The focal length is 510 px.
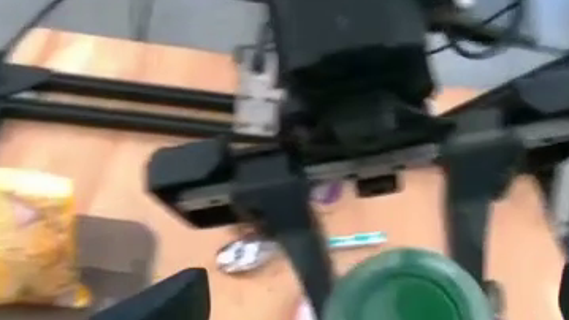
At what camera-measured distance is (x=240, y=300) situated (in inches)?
21.31

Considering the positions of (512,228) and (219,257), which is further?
(512,228)

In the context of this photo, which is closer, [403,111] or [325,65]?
[325,65]

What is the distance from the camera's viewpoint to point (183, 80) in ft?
2.46

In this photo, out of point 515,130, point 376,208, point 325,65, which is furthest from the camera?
point 376,208

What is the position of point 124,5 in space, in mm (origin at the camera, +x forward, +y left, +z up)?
(2300, 674, 655)

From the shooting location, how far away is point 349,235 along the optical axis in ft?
2.02

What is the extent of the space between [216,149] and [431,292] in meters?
0.11

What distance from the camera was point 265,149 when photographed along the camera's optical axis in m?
0.21

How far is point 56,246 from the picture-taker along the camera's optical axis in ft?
1.51

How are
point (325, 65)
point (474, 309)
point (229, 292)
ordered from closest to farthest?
point (474, 309) → point (325, 65) → point (229, 292)

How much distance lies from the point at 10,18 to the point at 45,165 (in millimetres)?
1786

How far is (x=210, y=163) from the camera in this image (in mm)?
206

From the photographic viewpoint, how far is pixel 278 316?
534 millimetres

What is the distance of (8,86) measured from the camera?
0.67 meters

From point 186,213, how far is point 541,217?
610mm

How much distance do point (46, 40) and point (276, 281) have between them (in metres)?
0.48

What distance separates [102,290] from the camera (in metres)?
0.53

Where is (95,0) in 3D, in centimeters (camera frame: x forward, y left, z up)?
(228.9, 78.8, 66.9)

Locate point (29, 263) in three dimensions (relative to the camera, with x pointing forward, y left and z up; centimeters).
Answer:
(46.2, 22.1, -9.1)

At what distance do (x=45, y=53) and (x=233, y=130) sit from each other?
288 millimetres

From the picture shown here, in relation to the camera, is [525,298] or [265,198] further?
[525,298]

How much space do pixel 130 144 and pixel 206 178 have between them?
484 millimetres
